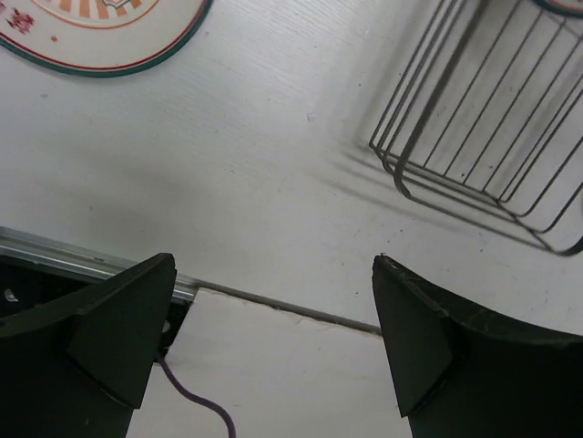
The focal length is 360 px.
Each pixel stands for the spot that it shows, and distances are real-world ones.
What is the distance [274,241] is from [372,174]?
0.13 meters

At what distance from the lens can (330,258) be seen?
0.44 metres

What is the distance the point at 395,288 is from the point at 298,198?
0.913 feet

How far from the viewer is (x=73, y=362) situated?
0.264ft

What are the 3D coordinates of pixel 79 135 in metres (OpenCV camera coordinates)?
(-0.181, -0.077, 0.313)

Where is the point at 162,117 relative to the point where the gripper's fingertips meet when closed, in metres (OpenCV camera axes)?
(-0.105, -0.112, 0.173)

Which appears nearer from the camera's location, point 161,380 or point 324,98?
point 324,98

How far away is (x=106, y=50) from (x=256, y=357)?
1.281 feet

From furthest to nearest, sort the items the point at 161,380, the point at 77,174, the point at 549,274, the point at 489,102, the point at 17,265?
the point at 549,274 > the point at 161,380 > the point at 489,102 > the point at 17,265 > the point at 77,174

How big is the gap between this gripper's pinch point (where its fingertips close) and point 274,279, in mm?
289

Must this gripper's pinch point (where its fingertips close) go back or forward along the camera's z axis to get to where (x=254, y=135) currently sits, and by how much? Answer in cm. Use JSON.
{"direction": "forward", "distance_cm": 19.9}

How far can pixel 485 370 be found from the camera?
0.06 meters

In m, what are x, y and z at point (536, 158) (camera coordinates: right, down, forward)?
(0.313, -0.079, 0.438)

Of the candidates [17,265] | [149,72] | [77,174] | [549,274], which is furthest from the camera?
[549,274]

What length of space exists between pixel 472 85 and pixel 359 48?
136 mm

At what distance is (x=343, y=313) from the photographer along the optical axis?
19.19 inches

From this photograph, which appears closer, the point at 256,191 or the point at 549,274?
the point at 256,191

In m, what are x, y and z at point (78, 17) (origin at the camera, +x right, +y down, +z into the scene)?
(-0.160, -0.159, 0.275)

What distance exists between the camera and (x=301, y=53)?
0.32 m

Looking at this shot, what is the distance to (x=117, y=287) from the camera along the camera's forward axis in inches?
4.03

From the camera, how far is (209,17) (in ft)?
0.97

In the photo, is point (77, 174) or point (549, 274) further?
point (549, 274)

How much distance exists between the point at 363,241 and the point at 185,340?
0.824ft

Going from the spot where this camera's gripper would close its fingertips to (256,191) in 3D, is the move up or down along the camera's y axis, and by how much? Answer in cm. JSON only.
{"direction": "up", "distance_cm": 4.9}

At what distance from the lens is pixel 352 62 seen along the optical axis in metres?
0.34

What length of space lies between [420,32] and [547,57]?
15.9 centimetres

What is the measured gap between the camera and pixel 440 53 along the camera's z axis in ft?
1.15
